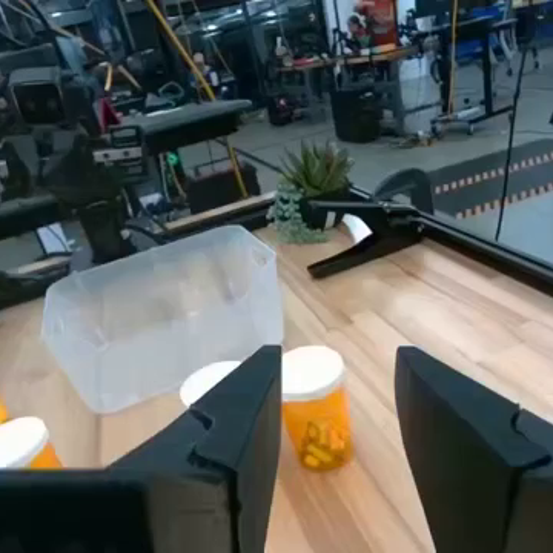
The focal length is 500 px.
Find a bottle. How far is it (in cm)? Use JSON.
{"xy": [314, 403], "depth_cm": 28.1}
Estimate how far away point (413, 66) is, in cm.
419.6
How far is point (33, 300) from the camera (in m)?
0.678
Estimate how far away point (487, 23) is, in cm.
378.8
